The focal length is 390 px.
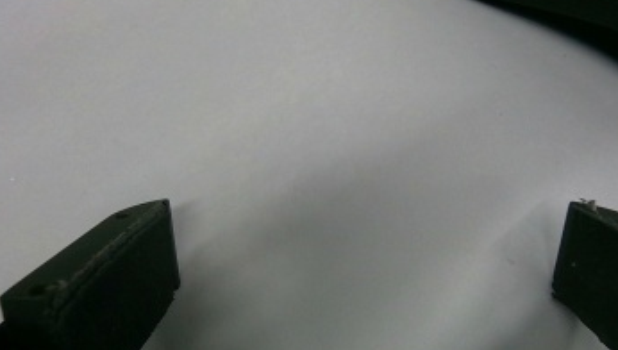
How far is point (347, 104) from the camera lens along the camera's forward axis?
135 millimetres

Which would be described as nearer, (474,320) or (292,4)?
(474,320)

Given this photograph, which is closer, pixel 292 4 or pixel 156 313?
pixel 156 313

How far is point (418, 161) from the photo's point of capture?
12.4cm

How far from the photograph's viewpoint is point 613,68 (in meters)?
0.135

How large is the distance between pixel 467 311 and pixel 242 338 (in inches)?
2.43

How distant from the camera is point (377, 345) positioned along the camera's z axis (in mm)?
101

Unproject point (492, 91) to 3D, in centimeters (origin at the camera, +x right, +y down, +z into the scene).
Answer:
(6.5, -2.9, 13.4)

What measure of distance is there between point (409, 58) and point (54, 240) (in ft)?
0.430

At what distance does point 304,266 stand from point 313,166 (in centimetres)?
3.2

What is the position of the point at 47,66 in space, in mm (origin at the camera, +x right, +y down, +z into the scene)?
(-97, -40, 150)

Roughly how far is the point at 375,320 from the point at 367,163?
0.048 metres

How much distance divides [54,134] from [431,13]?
0.144 metres

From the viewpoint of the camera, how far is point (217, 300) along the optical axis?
0.100 m

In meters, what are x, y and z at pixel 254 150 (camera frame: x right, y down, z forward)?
(-0.018, -0.008, 0.129)

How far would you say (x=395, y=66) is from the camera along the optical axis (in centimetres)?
14.1

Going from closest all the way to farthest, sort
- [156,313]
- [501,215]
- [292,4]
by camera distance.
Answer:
[156,313]
[501,215]
[292,4]

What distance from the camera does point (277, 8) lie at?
0.157 metres

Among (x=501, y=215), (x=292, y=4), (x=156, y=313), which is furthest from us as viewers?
(x=292, y=4)

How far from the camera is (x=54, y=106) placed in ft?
0.465

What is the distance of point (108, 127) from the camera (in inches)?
5.37

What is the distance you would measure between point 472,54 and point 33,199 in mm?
157
